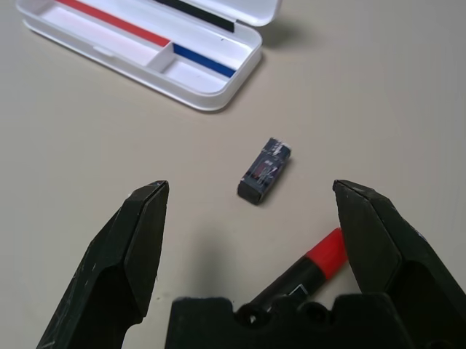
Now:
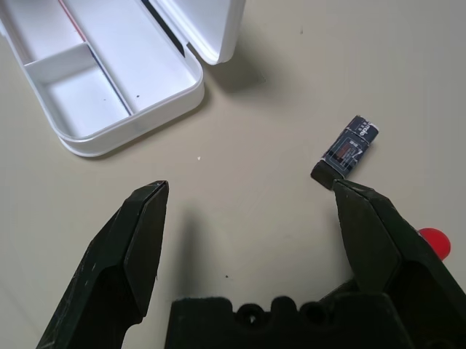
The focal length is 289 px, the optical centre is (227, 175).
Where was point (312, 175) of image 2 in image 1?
[238, 194]
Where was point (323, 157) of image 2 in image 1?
[243, 177]
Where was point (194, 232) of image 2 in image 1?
hidden
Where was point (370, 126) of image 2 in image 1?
[282, 146]
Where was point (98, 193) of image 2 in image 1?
[42, 235]
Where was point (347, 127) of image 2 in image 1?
[263, 149]
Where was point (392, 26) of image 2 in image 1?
[300, 58]
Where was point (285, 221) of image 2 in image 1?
[214, 238]
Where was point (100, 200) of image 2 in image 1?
[44, 241]
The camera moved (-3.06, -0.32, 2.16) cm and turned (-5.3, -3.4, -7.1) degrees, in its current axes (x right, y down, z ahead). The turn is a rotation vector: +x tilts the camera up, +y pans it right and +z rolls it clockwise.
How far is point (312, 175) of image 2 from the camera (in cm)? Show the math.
Same point in image 1: (238, 194)
Lens distortion: small
Without the rotation = (238, 194) rotated by (5.3, 3.4, 7.1) degrees = (254, 170)
Parallax in x = 254 - 312 = -58 px
Pixels from centre = 254 - 227 = 27 px
Depth = (focal length * move right - pixels from centre * move ahead) / parallax = (289 * (-3.06) - 27 * 2.16) / (-58) = (-884.34 - 58.32) / (-58) = -942.66 / (-58) = 16.3 cm
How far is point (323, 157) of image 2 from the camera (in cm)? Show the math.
Same point in image 1: (243, 177)
Lens distortion: small
Without the rotation = (243, 177) rotated by (5.3, 3.4, 7.1) degrees = (262, 153)
Parallax in x = 262 - 323 = -61 px
Pixels from centre = 262 - 227 = 35 px
Depth = (focal length * move right - pixels from centre * move ahead) / parallax = (289 * (-3.06) - 35 * 2.16) / (-61) = (-884.34 - 75.6) / (-61) = -959.94 / (-61) = 15.7 cm
